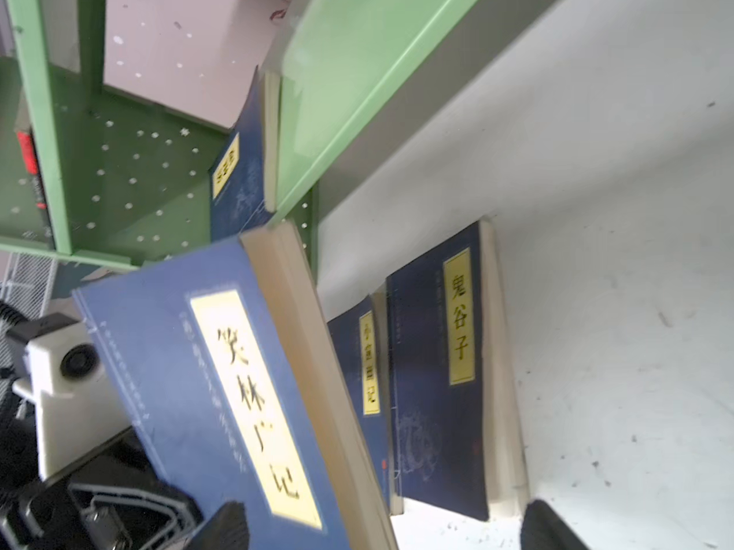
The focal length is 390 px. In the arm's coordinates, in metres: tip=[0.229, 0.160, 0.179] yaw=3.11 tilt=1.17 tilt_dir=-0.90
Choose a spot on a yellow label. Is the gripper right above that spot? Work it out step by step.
Yellow label: pixel (218, 308)
Going straight down, the gripper lands at: (673, 476)
Gap right in the image ≈ -0.057 m
Gap up in the image ≈ 0.058 m
Image right, in the arm's axes = (cos(yaw), sin(yaw)) = (cos(3.11), sin(3.11)) = (-1.000, 0.032)
Image up, in the arm's axes = (-sin(yaw), cos(yaw)) = (-0.032, -1.000)
Move = gap right × image right + gap up × image up = -0.057 × (-1.000, 0.032) + 0.058 × (-0.032, -1.000) = (0.055, -0.060) m
Goal = tip + move = (0.229, 0.160) + (0.055, -0.060) = (0.284, 0.100) m
Length of the move = √(0.055² + (-0.060)²) = 0.081 m
Lined up (within 0.02 m)? 0.081 ≥ 0.02, so no
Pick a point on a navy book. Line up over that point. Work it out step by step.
Navy book: pixel (180, 325)
Going straight down, the gripper lands at: (673, 476)
Gap right in the image ≈ -0.083 m
Gap up in the image ≈ 0.056 m
Image right, in the arm's axes = (cos(yaw), sin(yaw)) = (cos(3.11), sin(3.11)) = (-1.000, 0.032)
Image up, in the arm's axes = (-sin(yaw), cos(yaw)) = (-0.032, -1.000)
Move = gap right × image right + gap up × image up = -0.083 × (-1.000, 0.032) + 0.056 × (-0.032, -1.000) = (0.081, -0.059) m
Goal = tip + move = (0.229, 0.160) + (0.081, -0.059) = (0.310, 0.101) m
Length of the move = √(0.081² + (-0.059)²) = 0.100 m
Lined up to begin with (within 0.02 m)? 0.100 ≥ 0.02, so no
